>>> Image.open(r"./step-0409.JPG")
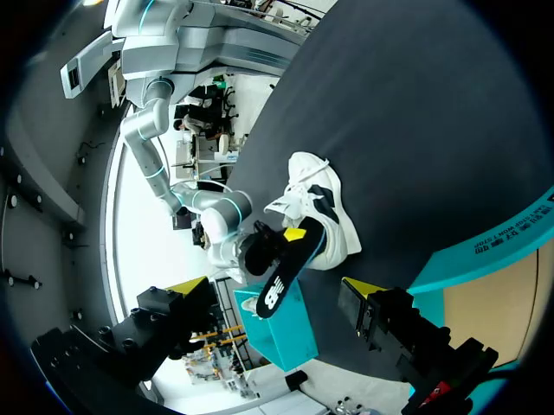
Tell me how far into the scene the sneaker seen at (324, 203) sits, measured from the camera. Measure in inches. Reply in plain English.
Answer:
Close to 14.3 inches.
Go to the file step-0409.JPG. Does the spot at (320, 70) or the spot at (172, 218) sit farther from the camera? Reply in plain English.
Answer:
The spot at (172, 218) is farther.
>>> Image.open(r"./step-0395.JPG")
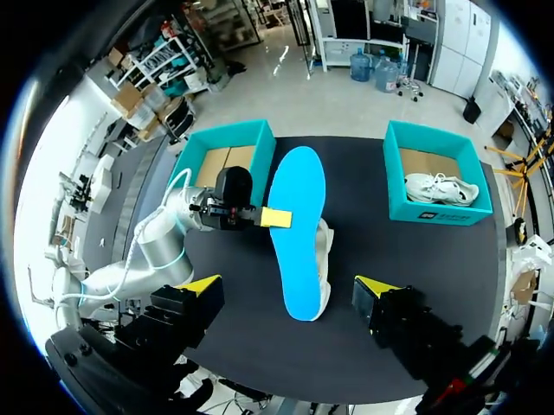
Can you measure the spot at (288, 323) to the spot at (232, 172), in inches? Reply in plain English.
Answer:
My estimate is 17.6 inches.
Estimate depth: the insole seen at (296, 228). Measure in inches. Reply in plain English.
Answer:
I'd estimate 9.7 inches.
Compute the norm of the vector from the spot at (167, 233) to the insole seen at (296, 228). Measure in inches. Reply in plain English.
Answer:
They're about 10.6 inches apart.
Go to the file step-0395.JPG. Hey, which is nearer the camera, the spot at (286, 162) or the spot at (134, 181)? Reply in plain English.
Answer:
The spot at (286, 162) sits closer.
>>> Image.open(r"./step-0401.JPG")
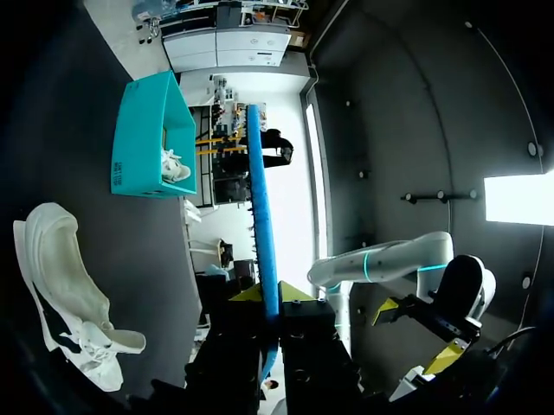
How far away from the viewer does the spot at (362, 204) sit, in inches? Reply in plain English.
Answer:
Its depth is about 125.8 inches.
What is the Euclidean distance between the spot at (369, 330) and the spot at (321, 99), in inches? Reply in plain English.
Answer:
Somewhere around 189.0 inches.
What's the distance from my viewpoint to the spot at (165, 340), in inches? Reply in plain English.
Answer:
Around 15.1 inches.
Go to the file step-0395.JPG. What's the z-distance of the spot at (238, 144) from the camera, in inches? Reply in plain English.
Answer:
Approximately 28.8 inches.
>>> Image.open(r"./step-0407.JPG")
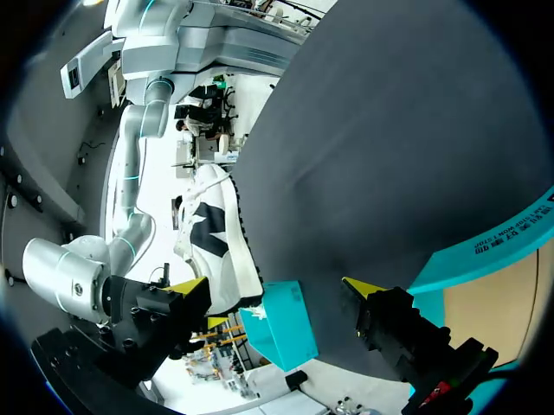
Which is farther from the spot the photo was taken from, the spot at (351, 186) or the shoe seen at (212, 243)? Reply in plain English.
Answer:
Farther: the spot at (351, 186)
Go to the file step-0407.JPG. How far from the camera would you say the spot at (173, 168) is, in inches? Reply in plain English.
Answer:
Maybe 130.1 inches.
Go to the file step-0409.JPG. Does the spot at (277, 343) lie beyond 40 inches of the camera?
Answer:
no
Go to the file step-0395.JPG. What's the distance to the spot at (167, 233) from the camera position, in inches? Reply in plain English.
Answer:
Its depth is about 12.3 inches.
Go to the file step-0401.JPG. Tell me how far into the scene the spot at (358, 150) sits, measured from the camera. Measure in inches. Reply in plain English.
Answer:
The camera is 122.4 inches from the spot at (358, 150).
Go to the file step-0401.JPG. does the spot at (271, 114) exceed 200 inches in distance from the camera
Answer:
no
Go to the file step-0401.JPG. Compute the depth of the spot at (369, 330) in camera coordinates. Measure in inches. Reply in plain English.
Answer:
Roughly 111.0 inches from the viewpoint.
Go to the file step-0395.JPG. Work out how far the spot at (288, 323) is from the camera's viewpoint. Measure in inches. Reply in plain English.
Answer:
It's 18.7 inches away.
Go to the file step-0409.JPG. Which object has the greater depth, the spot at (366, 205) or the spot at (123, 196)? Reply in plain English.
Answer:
The spot at (123, 196).
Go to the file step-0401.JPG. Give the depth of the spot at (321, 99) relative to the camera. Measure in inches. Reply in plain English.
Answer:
Approximately 119.1 inches.
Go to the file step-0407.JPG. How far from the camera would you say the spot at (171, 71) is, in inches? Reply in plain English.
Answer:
19.3 inches from the camera.
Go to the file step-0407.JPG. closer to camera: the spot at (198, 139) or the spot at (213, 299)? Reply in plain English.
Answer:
The spot at (213, 299) is nearer.
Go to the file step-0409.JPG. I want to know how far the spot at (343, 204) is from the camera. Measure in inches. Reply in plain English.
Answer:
I'd say 15.2 inches.
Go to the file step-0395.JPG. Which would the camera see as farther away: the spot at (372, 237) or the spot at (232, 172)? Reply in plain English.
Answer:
My answer is the spot at (372, 237).
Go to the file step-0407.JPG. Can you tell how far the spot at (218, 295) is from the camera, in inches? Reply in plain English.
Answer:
About 9.0 inches.
